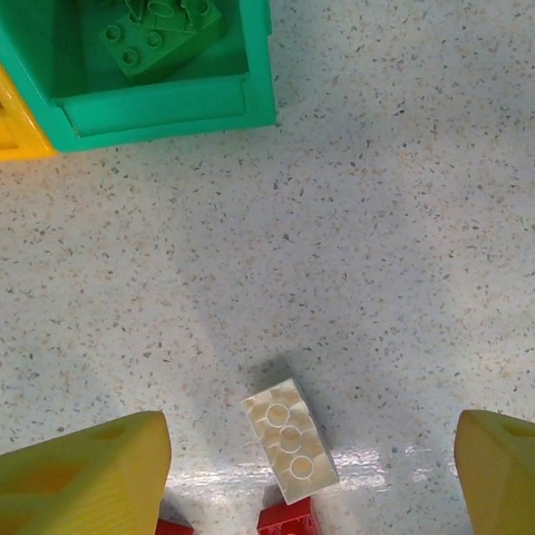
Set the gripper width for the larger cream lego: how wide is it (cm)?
3.1 cm
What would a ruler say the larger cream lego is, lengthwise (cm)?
6.3 cm
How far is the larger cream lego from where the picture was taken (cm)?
24.2 cm
